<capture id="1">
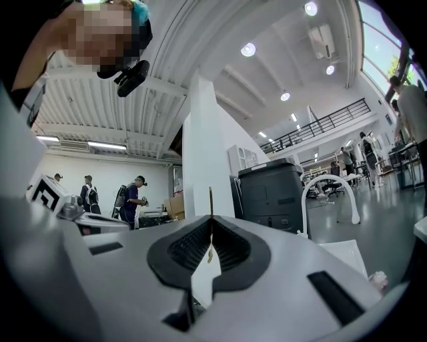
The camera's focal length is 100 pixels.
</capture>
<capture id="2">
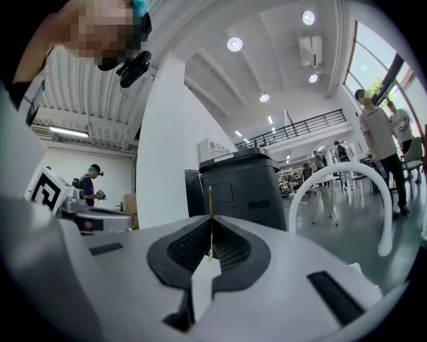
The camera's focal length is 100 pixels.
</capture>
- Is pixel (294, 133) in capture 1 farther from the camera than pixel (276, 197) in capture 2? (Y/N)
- Y
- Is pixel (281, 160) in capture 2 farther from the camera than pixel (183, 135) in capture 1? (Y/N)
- Y
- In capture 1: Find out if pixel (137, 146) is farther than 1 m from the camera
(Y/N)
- Y
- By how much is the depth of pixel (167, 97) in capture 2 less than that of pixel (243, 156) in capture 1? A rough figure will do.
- 1.7 m
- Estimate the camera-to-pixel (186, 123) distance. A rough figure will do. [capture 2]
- 2.1 m
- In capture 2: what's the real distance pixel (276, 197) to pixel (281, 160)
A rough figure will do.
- 6.3 m
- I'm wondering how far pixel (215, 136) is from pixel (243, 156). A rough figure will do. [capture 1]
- 1.6 m
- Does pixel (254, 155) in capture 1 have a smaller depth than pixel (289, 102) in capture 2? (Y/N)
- Y
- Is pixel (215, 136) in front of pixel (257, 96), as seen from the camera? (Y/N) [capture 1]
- Y
